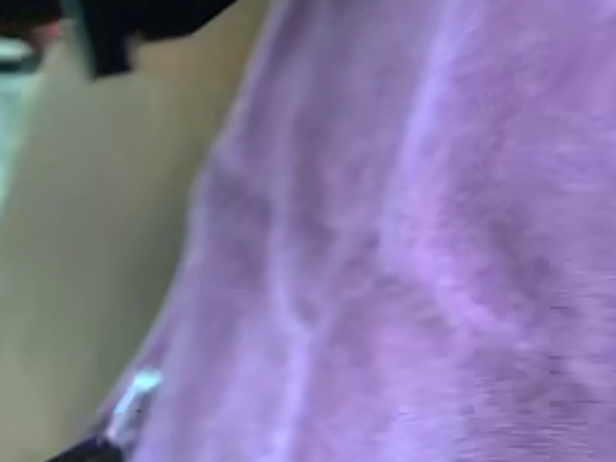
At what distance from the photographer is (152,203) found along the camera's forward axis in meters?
0.388

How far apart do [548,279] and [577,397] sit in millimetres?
23

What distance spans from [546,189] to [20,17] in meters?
0.164

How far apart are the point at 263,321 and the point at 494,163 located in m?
0.105

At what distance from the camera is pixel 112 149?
49.7 cm

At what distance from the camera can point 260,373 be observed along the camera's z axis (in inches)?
9.18

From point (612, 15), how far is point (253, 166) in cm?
16.2

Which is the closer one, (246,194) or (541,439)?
(541,439)

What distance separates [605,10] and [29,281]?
534mm

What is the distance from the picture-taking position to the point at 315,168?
0.788 feet

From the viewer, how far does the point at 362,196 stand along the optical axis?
209 mm

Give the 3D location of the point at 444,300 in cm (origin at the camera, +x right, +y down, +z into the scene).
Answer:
(3.0, 1.5, 16.3)

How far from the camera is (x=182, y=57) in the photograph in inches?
16.35

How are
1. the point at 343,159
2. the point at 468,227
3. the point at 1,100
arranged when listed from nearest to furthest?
the point at 468,227
the point at 343,159
the point at 1,100

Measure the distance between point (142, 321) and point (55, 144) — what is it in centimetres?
37.7

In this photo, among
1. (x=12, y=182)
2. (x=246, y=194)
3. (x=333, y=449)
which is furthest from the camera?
(x=12, y=182)

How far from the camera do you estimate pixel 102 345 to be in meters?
0.393

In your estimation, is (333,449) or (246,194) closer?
(333,449)

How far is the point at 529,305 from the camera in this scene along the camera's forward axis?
139mm

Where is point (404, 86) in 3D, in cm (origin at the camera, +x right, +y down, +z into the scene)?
(2.6, -3.9, 20.5)

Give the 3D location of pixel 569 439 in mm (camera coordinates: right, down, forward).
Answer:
(44, 36, 124)

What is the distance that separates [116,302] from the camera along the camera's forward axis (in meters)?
0.394

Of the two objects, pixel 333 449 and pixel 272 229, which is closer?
pixel 333 449
